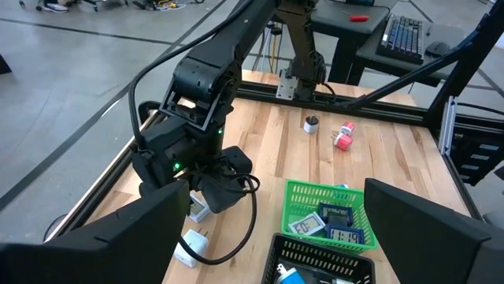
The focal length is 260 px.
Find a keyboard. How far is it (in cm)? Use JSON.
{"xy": [402, 42], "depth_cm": 89.8}
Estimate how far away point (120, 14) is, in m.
3.62
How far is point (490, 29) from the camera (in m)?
0.54
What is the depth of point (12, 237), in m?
1.26
